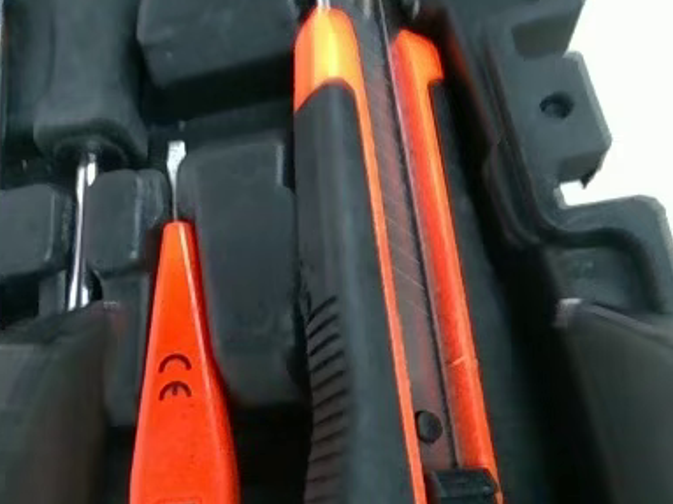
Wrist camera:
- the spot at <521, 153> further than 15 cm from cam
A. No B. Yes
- A
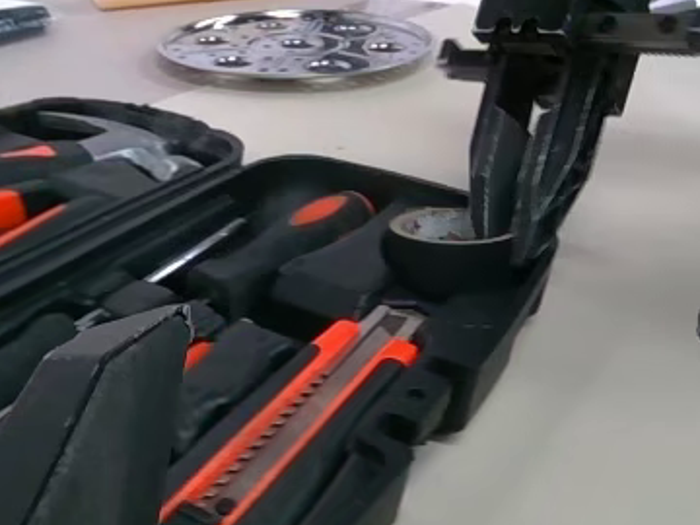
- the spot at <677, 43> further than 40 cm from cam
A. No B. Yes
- A
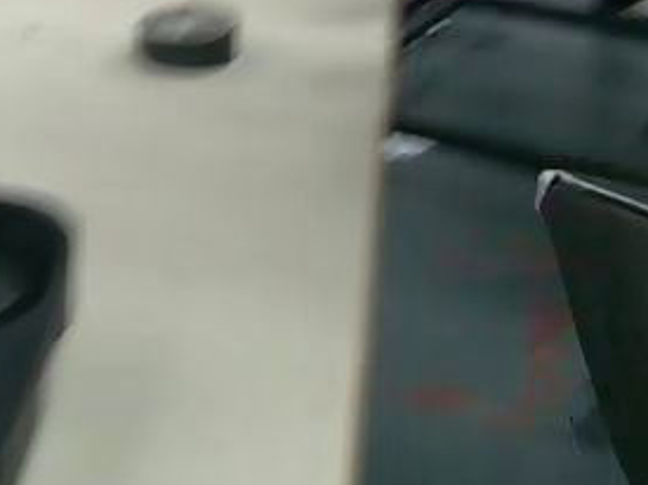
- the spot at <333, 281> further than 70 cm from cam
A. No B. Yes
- A
